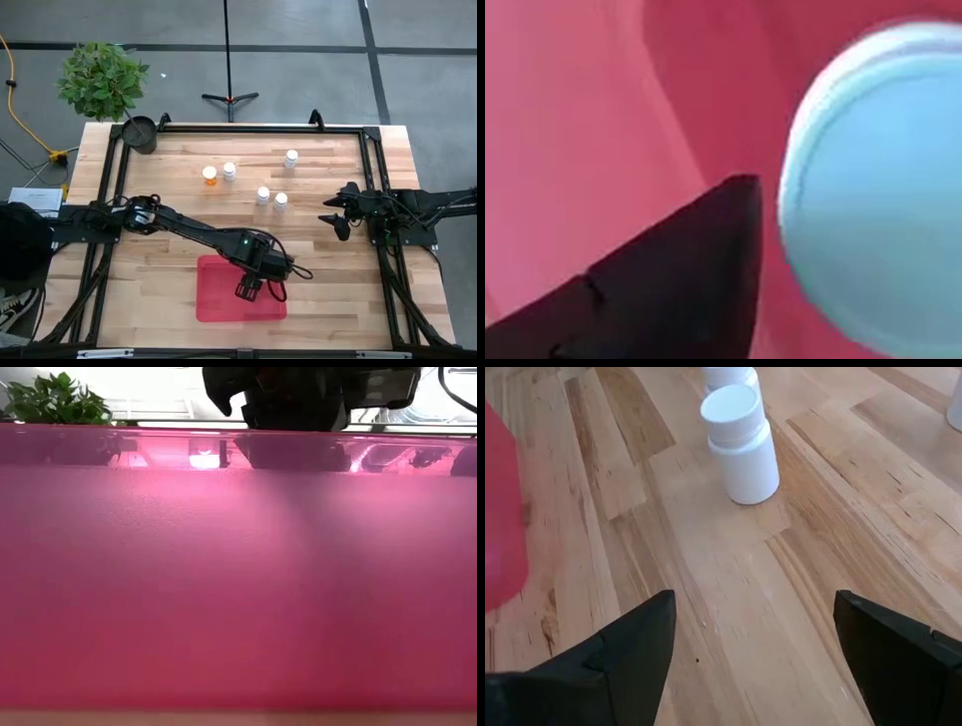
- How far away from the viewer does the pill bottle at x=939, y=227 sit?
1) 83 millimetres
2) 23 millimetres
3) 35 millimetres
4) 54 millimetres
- 1
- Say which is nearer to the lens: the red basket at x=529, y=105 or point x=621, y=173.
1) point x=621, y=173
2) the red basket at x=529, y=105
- 2
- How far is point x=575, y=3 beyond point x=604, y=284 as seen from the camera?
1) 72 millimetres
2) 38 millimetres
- 1
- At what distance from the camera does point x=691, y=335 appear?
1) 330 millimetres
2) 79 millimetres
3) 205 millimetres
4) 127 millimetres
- 2
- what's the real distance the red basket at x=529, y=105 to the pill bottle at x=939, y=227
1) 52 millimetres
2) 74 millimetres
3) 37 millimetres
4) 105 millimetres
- 2
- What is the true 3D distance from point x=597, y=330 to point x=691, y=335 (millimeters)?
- 13 millimetres.
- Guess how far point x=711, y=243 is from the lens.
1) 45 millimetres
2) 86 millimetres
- 2
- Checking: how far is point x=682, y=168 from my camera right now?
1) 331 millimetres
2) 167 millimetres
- 2
